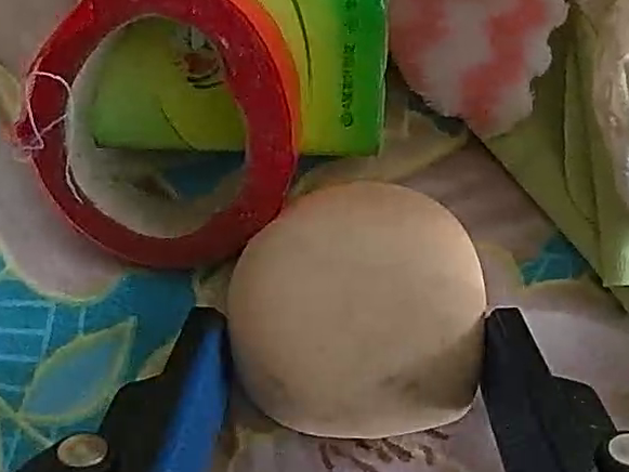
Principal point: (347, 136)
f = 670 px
Relative to the camera, where is the beige puff? Axes are x forward, y right, z down; units are centimeters. (11.6, 0.1, 2.6)
